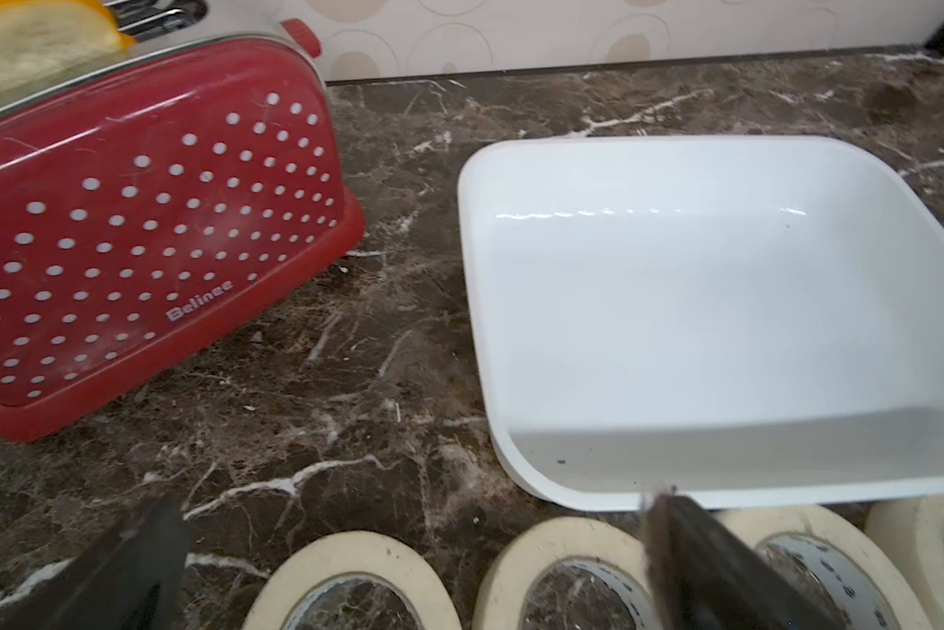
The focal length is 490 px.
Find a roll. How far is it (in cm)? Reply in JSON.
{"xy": [870, 592], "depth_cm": 26.6}
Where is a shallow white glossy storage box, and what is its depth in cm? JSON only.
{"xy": [745, 336], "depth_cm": 37.7}
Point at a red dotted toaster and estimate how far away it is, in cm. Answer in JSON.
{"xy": [84, 224], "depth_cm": 23.9}
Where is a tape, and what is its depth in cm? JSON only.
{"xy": [350, 556], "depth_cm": 26.1}
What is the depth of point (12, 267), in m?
0.230
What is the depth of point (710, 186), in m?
0.422
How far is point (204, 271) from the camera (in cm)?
30.8
